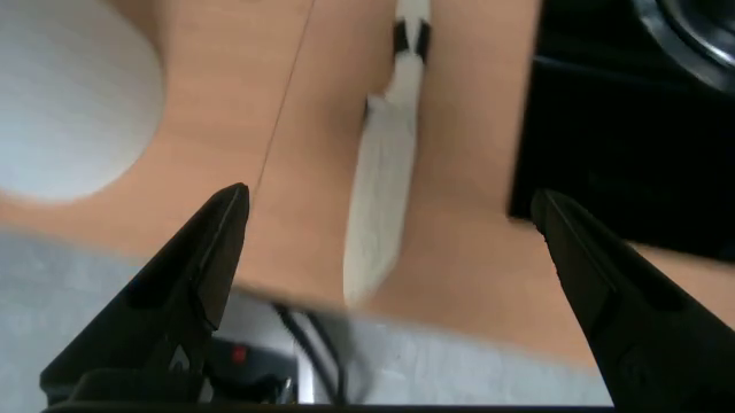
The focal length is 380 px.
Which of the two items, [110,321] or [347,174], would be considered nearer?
[110,321]

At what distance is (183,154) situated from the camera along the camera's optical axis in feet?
0.98

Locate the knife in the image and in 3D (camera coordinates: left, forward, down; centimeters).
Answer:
[385, 195], at (-1.5, 28.6, -0.7)

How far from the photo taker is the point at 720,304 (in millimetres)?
274

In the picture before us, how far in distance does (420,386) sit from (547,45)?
927mm

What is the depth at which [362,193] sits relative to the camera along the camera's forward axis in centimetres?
27.5

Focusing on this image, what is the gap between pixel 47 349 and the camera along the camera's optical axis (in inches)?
42.68

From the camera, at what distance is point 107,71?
9.93 inches

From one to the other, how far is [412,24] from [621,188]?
0.702 ft

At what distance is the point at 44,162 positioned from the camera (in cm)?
24.5

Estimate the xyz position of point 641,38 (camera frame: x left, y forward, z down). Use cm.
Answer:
(-22.7, 30.6, -13.8)

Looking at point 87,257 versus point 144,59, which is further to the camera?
point 87,257

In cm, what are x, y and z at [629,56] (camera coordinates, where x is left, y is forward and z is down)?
(-21.6, 30.4, -12.2)

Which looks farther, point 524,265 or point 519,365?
point 519,365

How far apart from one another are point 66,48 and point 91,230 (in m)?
0.14

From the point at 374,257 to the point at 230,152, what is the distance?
14.3 cm

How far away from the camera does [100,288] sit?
109.7 cm

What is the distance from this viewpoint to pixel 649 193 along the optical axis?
0.947 feet

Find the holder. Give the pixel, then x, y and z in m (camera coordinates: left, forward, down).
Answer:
(70, 104), at (0.187, 0.235, -0.064)
